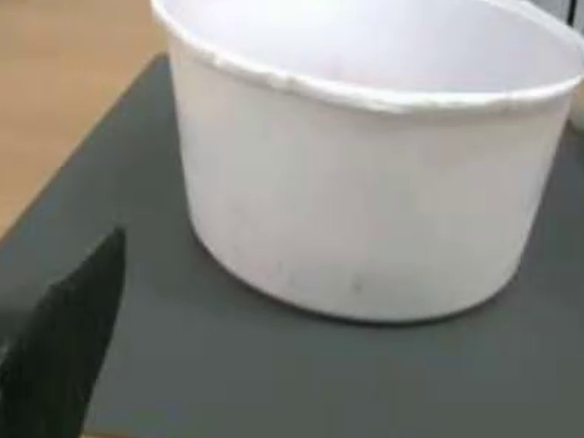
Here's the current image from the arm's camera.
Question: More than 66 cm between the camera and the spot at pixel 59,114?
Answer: no

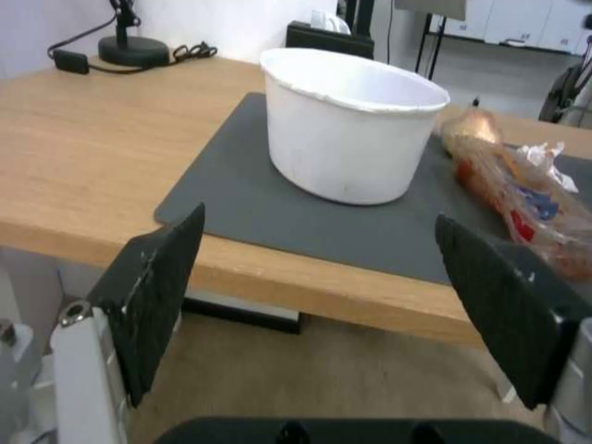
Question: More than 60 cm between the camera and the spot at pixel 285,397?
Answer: yes

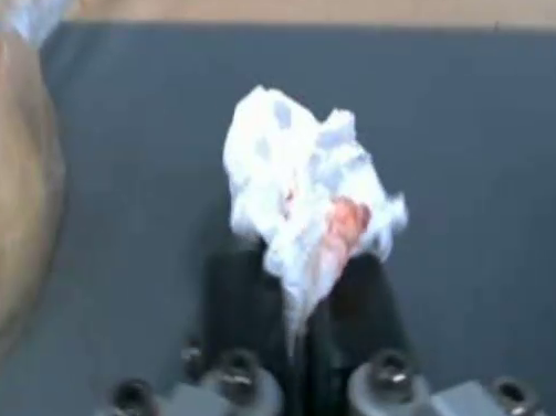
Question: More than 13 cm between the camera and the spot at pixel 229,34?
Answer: yes

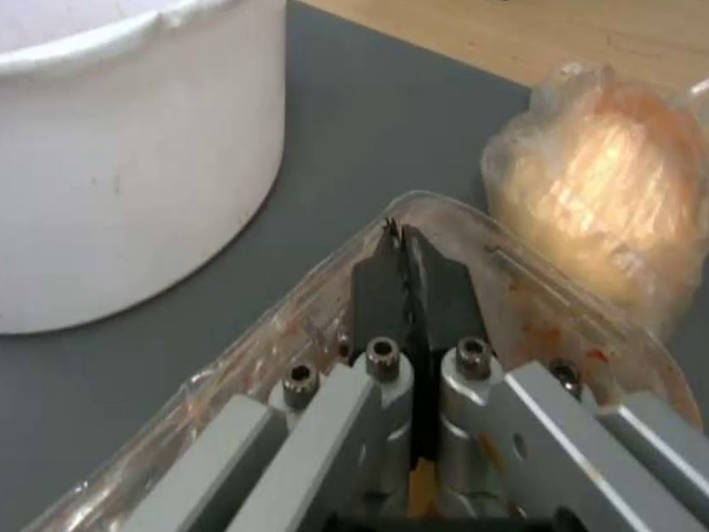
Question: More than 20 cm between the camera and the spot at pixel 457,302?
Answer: no

